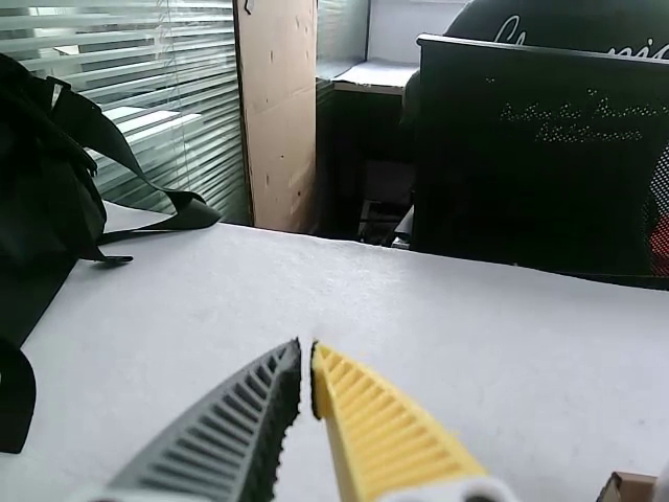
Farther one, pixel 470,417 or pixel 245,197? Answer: pixel 245,197
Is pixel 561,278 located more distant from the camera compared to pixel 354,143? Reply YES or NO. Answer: NO
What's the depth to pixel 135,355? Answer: 34.3 centimetres
